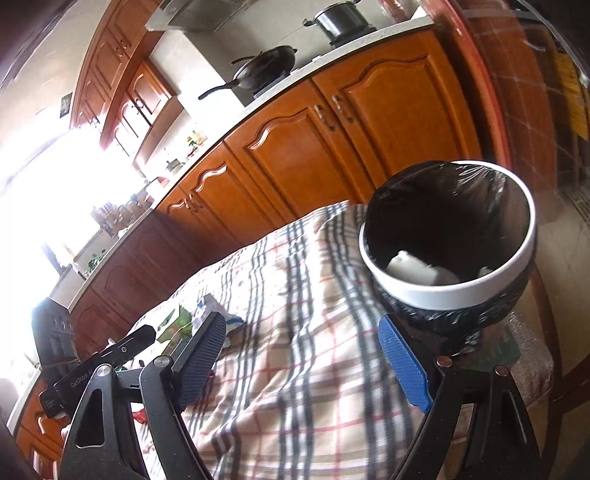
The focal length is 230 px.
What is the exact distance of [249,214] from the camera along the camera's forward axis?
1.050m

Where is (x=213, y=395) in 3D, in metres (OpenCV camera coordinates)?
(-0.099, 0.165, 0.211)

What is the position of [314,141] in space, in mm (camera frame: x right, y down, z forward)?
(51, -376, 709)

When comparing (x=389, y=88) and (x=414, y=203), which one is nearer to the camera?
(x=414, y=203)

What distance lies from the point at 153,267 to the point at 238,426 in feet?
4.602

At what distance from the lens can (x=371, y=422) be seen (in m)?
0.112

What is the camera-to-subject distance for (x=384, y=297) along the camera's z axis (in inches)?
7.60

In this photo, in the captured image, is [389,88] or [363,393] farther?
[389,88]

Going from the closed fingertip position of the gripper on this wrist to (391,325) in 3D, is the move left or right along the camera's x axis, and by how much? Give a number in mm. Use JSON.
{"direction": "right", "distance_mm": 43}

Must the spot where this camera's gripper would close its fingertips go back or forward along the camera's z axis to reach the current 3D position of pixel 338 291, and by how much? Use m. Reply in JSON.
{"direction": "forward", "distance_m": 0.083}

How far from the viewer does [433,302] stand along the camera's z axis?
0.144 m

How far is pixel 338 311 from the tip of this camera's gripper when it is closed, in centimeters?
7.4

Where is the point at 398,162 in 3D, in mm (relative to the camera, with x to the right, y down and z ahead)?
(331, -302, 670)

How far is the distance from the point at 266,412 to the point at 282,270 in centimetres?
18.7

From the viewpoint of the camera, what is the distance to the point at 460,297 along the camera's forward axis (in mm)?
128

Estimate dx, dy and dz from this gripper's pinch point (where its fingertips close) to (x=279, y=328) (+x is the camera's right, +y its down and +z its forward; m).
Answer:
(-0.022, 0.043, 0.100)

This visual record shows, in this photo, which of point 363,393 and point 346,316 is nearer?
point 363,393

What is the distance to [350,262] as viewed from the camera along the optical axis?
0.258 m

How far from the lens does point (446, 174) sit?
233mm

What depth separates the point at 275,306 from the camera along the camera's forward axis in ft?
0.860

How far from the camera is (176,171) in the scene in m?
1.475

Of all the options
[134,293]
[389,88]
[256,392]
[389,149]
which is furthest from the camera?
[134,293]

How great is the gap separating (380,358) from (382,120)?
0.685 m

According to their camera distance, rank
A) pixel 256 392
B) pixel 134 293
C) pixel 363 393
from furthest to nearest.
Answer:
pixel 134 293
pixel 256 392
pixel 363 393

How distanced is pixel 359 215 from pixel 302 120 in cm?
48.5

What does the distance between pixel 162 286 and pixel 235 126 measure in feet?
3.589

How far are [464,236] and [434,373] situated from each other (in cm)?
25.5
